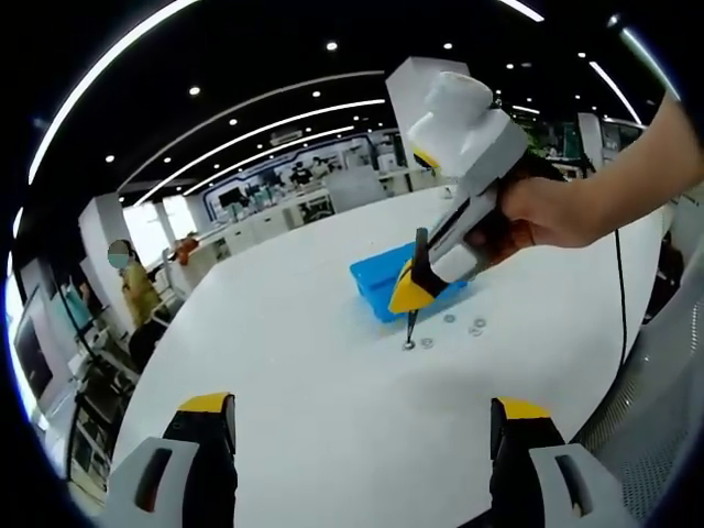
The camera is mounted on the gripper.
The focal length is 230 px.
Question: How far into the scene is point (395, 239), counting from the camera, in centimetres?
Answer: Close to 60.6 centimetres.

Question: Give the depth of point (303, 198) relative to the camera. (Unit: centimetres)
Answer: 274.6 centimetres or so.

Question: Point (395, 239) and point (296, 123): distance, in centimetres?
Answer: Straight line: 534.5 centimetres.

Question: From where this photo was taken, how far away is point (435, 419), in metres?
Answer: Its depth is about 0.186 metres.

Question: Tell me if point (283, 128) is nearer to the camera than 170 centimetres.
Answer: Nope.

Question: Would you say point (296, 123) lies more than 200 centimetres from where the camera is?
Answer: Yep.

